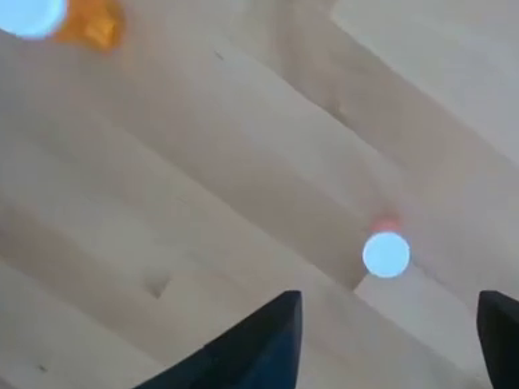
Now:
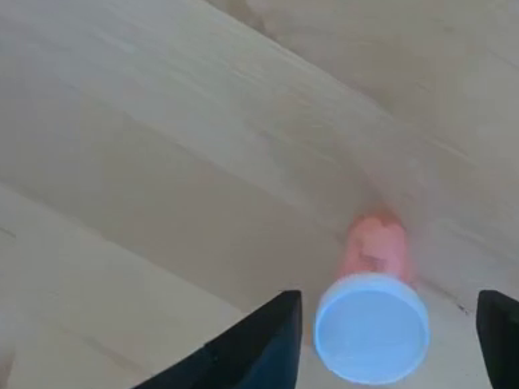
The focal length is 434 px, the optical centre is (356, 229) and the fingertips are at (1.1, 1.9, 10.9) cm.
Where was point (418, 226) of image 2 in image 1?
[408, 224]
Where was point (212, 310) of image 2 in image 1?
[293, 262]
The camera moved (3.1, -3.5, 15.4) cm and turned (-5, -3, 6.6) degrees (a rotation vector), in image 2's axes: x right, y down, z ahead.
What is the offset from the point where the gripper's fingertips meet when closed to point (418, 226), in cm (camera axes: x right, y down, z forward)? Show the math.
In image 1: (408, 224)
Lens distortion: small
With the camera's turn undone = (408, 224) rotated by (5, 3, -6.6) degrees = (428, 179)
Parallax in y = 179 - 226 = -47 px
Pixels from centre = 179 - 229 = -50 px
Depth = (focal length · move down - pixels from centre · move ahead) / parallax = (434 · (-3.5) - (-50) · 15.4) / (-47) = (-1519 - (-770)) / (-47) = -749 / (-47) = 15.9 cm
Right of the camera = (x - centre x) · depth / focal length = (418 - 356) · 15.9 / 434 = 2.3 cm
Down from the camera = (y - centre y) · depth / focal length = (226 - 229) · 15.9 / 434 = -0.1 cm
From the fingertips = (right, down, depth) - fingertips = (2.3, -0.1, 15.9) - (1.1, 1.9, 10.9) = (1.2, -2.0, 5.0) cm
Would the fingertips close on that exact spot? no
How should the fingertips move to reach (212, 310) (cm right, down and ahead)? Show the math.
In image 1: (293, 262)
Lens distortion: small
With the camera's turn undone = (293, 262) rotated by (5, 3, -6.6) degrees = (318, 230)
Parallax in x = 318 - 212 = 106 px
Pixels from centre = 318 - 356 = -38 px
Depth = (focal length · move right - pixels from centre · move ahead) / parallax = (434 · 3.1 - (-38) · 15.4) / 106 = (1345.4 - (-585.2)) / 106 = 1930.6 / 106 = 18.2 cm
Right of the camera = (x - centre x) · depth / focal length = (212 - 356) · 18.2 / 434 = -6.0 cm
Down from the camera = (y - centre y) · depth / focal length = (310 - 229) · 18.2 / 434 = 3.4 cm
From the fingertips = (right, down, depth) - fingertips = (-6.0, 3.4, 18.2) - (1.1, 1.9, 10.9) = (-7.1, 1.5, 7.3) cm
Would the fingertips close on that exact spot? no
